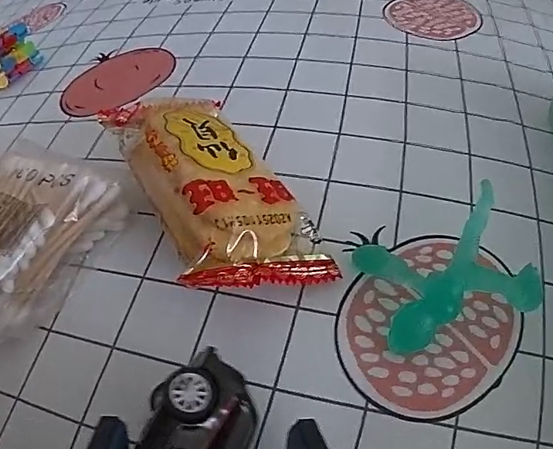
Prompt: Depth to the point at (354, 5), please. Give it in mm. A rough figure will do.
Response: 288

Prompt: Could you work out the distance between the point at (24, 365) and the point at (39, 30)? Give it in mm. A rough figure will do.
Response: 303

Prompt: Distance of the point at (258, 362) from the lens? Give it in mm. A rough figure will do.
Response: 147

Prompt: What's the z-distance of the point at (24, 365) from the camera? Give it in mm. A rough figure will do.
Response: 152

